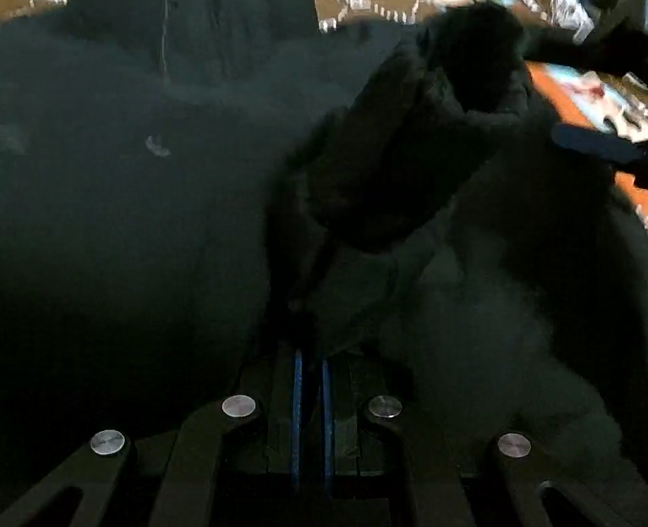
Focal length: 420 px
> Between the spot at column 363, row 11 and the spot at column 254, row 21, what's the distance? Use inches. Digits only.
7.0
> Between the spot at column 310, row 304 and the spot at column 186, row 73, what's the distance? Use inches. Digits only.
10.2
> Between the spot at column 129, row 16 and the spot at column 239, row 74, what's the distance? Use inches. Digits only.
4.4
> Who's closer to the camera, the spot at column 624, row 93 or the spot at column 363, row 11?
spot at column 363, row 11
